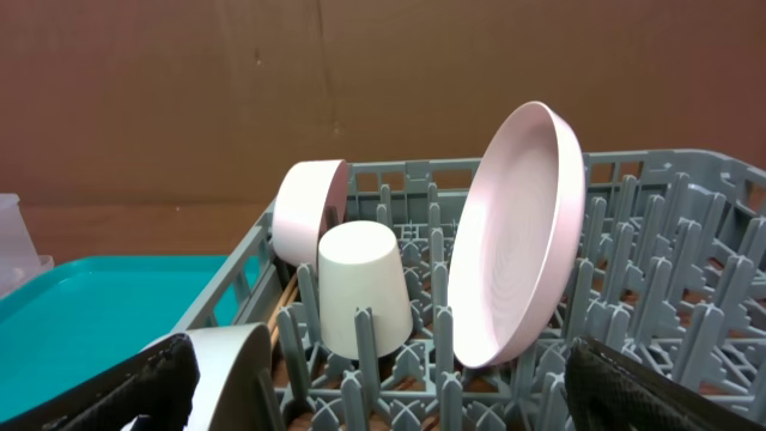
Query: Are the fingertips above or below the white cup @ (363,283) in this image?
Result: Below.
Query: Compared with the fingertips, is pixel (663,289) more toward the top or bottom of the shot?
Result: Top.
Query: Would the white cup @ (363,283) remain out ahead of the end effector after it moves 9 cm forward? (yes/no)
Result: Yes.
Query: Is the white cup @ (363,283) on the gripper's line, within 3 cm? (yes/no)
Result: No.
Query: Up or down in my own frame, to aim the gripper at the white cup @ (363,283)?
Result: Down.
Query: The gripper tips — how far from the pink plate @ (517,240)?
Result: 223 mm.
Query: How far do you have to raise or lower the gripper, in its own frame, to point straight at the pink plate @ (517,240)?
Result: Down 68 mm.
